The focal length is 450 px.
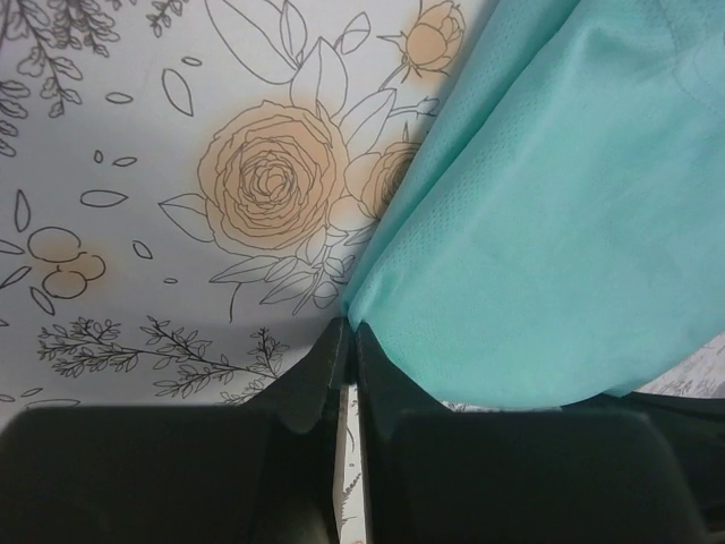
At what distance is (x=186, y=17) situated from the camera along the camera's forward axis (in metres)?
0.09

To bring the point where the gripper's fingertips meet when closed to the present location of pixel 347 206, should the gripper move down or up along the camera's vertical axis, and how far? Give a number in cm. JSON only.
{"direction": "up", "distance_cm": 3.8}

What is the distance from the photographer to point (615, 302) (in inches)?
7.85

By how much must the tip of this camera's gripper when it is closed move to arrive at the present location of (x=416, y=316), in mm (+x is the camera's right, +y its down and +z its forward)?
(23, -4, 5)

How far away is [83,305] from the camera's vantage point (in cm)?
10.3

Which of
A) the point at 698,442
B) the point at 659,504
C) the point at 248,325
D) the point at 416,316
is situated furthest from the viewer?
the point at 698,442

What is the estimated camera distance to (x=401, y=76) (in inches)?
4.57

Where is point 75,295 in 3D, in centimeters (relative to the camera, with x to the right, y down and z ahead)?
(-6.4, 0.4, 10.1)

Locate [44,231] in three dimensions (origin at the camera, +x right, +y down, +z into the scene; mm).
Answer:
(-65, -9, 92)

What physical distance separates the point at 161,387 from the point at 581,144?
15.3 centimetres

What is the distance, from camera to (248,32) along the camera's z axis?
0.09m

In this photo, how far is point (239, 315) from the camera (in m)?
0.13

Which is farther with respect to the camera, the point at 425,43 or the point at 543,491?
the point at 425,43

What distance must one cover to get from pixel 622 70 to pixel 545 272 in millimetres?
73

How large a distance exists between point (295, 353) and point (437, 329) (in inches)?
2.07

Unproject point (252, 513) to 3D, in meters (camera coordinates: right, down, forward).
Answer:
(-0.007, 0.016, 0.031)

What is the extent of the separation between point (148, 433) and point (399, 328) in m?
0.13

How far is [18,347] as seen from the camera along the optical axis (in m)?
0.10

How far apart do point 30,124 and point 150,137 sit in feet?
0.07

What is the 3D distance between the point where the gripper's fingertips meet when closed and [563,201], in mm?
89

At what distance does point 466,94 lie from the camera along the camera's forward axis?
0.12 m

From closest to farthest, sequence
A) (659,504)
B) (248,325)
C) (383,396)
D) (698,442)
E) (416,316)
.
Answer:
(659,504)
(383,396)
(248,325)
(416,316)
(698,442)

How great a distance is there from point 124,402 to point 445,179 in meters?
0.11

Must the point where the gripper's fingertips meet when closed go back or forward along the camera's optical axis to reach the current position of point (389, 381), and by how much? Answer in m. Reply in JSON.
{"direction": "back", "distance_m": 0.059}

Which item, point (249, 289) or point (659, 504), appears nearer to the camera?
point (659, 504)

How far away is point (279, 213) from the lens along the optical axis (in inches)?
4.65

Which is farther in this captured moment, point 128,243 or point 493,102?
point 493,102
